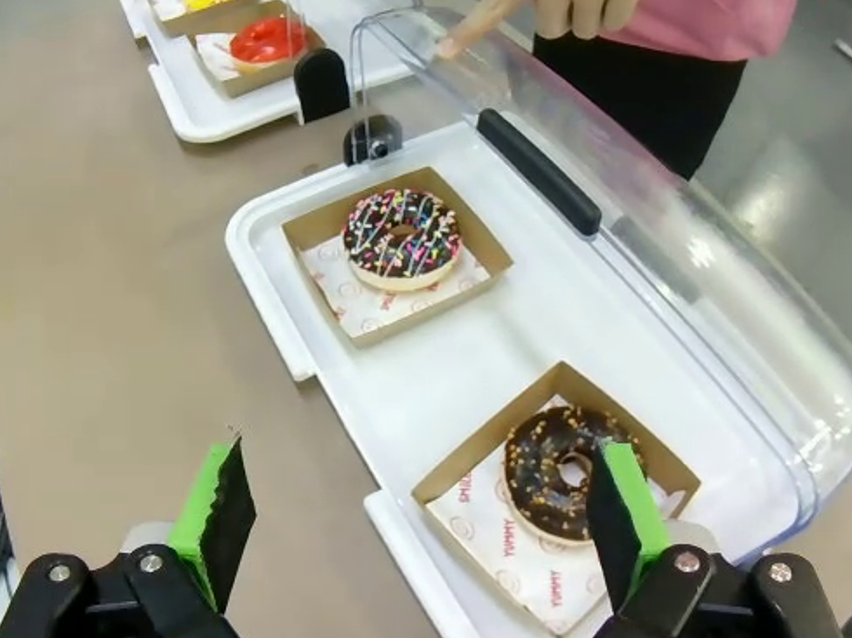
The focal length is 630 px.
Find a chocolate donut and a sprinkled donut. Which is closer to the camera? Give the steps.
Chocolate donut: pixel (557, 435), depth ≈ 39.2 cm
Sprinkled donut: pixel (402, 242), depth ≈ 48.2 cm
Depths: 39.2 < 48.2
Answer: chocolate donut
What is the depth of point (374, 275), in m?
0.476
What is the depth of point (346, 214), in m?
0.528
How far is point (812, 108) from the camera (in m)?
2.074
